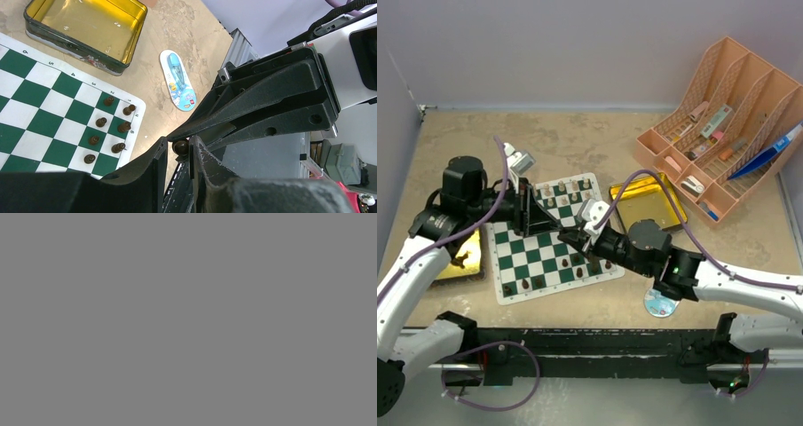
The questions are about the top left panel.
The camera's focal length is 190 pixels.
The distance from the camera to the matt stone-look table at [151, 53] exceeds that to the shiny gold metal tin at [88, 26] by 8.5 cm.
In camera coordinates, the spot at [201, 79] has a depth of 56.0 cm.
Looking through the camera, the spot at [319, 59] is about 13.7 cm away.
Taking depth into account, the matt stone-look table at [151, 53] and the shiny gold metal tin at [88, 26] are 14.4 cm apart.
